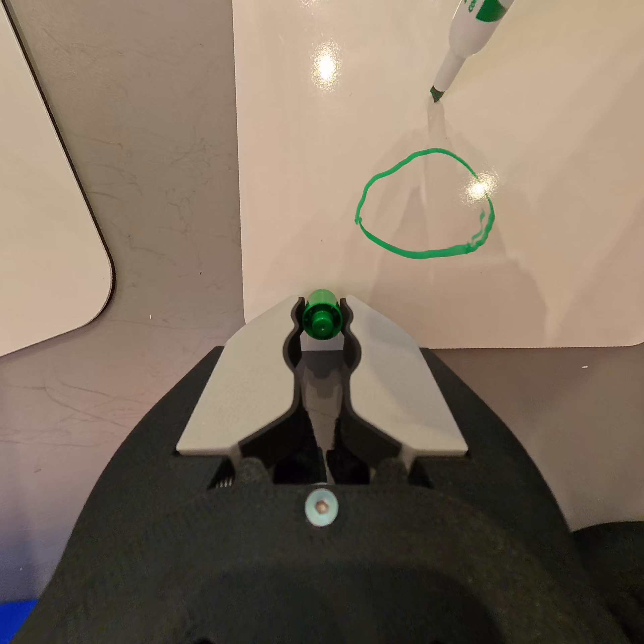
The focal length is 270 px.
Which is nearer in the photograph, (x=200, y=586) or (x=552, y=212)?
(x=200, y=586)

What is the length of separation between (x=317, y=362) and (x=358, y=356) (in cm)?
6.2

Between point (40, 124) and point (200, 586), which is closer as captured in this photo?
point (200, 586)

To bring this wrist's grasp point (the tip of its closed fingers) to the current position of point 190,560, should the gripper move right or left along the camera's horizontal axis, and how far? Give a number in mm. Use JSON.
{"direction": "left", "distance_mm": 22}

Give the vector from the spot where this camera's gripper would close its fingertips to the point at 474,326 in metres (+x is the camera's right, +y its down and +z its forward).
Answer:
(0.083, 0.013, 0.005)

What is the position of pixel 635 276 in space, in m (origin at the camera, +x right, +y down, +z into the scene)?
(0.169, -0.025, 0.146)

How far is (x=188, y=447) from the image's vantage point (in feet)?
0.205

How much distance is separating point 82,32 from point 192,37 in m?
0.056

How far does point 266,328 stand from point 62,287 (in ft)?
0.418

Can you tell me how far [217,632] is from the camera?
0.037m

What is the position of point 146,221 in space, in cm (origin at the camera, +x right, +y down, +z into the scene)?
(-9.4, -5.4, 14.5)

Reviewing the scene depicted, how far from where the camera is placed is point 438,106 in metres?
0.140

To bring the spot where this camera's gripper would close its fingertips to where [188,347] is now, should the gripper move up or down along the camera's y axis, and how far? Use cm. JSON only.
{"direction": "down", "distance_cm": 2.5}

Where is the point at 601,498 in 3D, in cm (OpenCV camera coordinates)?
(16.1, 10.1, 15.5)

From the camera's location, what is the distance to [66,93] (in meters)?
0.140

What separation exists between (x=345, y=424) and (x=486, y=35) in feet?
0.490

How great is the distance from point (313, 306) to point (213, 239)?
7.2 cm

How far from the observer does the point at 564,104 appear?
13.9 centimetres

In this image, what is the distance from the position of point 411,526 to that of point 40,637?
5.7 cm

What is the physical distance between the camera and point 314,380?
151 mm

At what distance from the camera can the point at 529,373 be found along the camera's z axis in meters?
0.150

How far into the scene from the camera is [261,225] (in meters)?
0.145

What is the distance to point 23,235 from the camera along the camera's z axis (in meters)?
0.143

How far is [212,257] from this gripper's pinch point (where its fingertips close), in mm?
65
